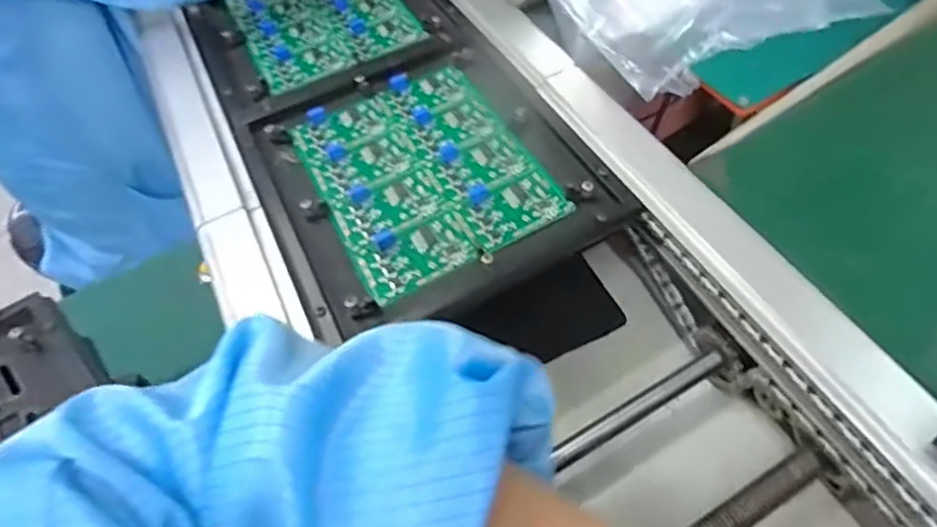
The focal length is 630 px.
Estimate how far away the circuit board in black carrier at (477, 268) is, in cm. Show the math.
Endpoints: (258, 197), (635, 200)
Real span: about 29.2 cm
Span in pixels = sqrt((635 - 258)^2 + (200 - 197)^2) = 377 px
Distance from the camera = focal length * real span / span in pixels = 630 * 29.2 / 377 = 48.8 cm
